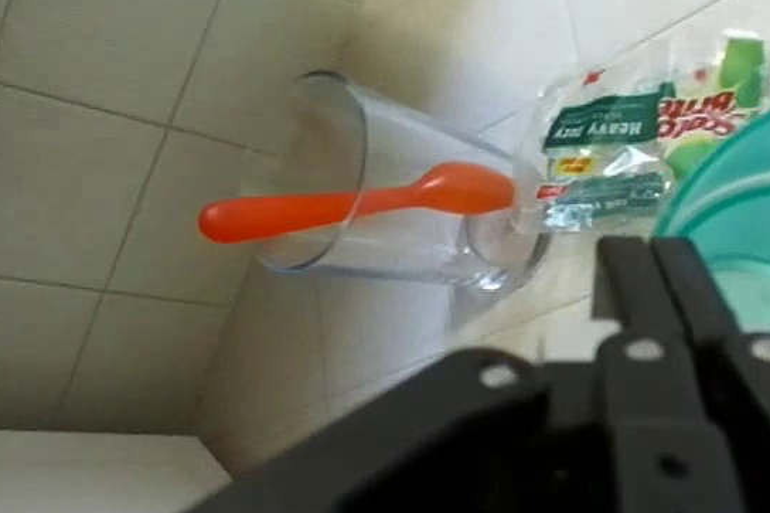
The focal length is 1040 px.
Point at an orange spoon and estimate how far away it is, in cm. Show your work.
Position in the image: (460, 189)
Edges: (199, 218), (511, 182)
Apparent span = √((511 − 199)² + (218 − 182)²) = 314 px
Actual span ≈ 15.0 cm
Distance from the camera = focal length × actual span / apparent span = 1040 × 15.0 / 314 = 49.7 cm
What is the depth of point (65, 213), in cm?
59.9
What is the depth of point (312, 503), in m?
0.10
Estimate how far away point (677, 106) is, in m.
0.45
